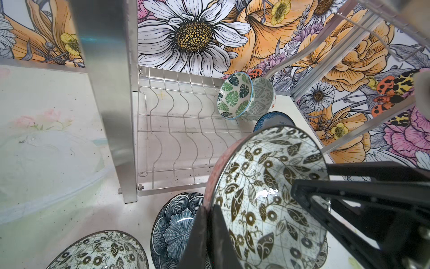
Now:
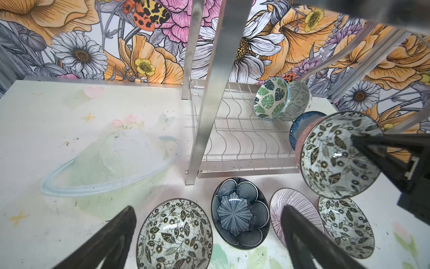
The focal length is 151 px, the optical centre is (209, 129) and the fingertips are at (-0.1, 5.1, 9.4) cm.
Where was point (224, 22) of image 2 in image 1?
out of view
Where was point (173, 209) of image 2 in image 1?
[98, 243]
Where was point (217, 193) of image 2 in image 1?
[163, 214]
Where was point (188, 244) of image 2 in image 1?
out of view
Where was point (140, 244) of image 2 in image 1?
out of view
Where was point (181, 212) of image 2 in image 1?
[112, 245]
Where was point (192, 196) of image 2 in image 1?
[132, 219]
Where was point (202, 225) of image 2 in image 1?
[139, 261]
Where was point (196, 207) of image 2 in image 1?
[130, 239]
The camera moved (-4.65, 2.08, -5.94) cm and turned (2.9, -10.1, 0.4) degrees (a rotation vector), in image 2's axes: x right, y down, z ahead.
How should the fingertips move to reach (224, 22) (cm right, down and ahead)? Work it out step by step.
Match in image 1: out of view, so can't triangulate
Depth by eye ~ 11.2 cm
Right of the camera ~ 1.1 cm
Down from the camera ~ -7.4 cm
Offset = (right, down, depth) - fingertips = (1.1, -7.4, 11.2) - (-0.1, 5.1, 9.4) = (1.2, -12.5, 1.8) cm
Between the fingers? no
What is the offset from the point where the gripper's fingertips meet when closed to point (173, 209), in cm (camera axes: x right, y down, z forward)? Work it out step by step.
Match in image 1: (98, 243)
Lens distortion: small
With the camera's turn undone = (98, 243) rotated by (-2.9, 10.1, -0.4) degrees = (132, 243)
Disparity in x = 132 - 173 = -41 px
Pixels from centre = 132 - 209 = -77 px
Depth = (focal length * move right - pixels from centre * move ahead) / disparity = (151 * (-4.65) - (-77) * (-5.94)) / (-41) = (-702.15 - 457.38) / (-41) = -1159.53 / (-41) = 28.3 cm
Right of the camera ~ -6.7 cm
Down from the camera ~ 13.9 cm
Offset = (right, down, depth) - fingertips = (-6.7, 13.9, 28.3) - (-0.1, 5.1, 9.4) = (-6.6, 8.8, 18.9) cm
Between the fingers? no
